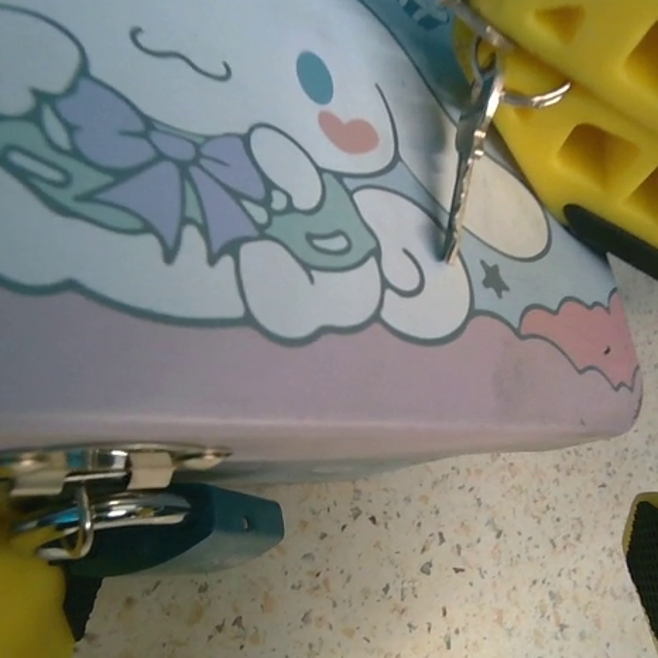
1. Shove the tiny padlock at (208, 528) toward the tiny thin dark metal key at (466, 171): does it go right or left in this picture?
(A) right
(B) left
A
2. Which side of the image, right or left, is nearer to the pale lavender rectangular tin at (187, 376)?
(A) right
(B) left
B
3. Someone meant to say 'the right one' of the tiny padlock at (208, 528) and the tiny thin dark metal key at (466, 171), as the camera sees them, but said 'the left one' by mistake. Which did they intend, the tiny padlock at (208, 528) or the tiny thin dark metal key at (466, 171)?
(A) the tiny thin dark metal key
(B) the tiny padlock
A
